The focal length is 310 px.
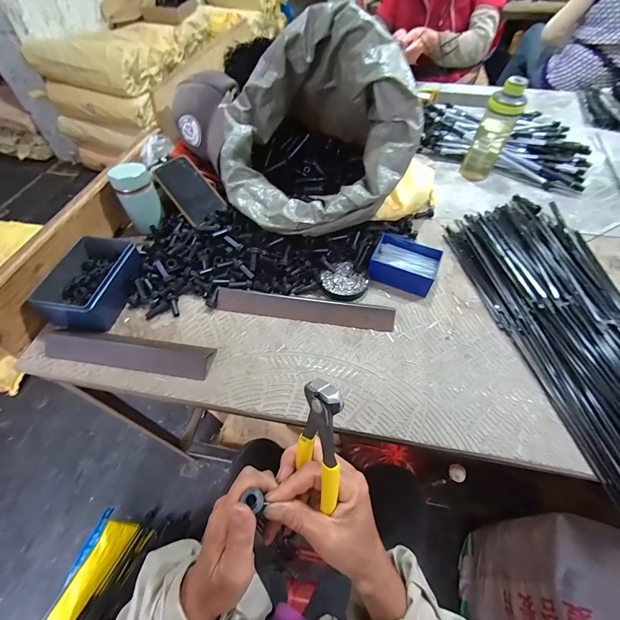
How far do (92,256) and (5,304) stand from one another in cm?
15.3

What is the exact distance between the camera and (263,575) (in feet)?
1.528

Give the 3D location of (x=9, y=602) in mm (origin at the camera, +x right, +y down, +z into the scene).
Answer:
(-915, 892, 936)

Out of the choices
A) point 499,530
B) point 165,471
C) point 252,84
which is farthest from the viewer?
point 165,471

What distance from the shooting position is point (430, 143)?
810 millimetres

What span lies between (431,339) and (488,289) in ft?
0.526

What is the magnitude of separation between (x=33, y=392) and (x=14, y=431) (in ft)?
0.517

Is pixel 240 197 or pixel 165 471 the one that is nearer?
pixel 240 197

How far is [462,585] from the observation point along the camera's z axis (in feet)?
2.912

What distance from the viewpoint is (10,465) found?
1.175 metres

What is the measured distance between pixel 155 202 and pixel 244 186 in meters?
0.195

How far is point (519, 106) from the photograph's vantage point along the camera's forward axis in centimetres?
64.2

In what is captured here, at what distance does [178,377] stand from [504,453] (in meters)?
0.436

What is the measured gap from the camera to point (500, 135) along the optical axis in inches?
26.71

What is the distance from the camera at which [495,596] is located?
0.772m

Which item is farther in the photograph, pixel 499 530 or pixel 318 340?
pixel 499 530

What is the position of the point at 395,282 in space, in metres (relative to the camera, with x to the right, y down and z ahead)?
(0.150, -0.049, 0.541)

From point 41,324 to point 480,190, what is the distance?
3.057 feet

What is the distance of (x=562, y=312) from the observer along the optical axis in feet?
1.577

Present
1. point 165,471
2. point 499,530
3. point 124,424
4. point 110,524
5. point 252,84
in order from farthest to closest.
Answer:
point 124,424
point 165,471
point 110,524
point 499,530
point 252,84

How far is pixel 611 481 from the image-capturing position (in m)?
0.361

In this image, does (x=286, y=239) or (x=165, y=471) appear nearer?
(x=286, y=239)

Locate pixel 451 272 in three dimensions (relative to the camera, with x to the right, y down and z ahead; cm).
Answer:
(26.4, -7.0, 57.2)
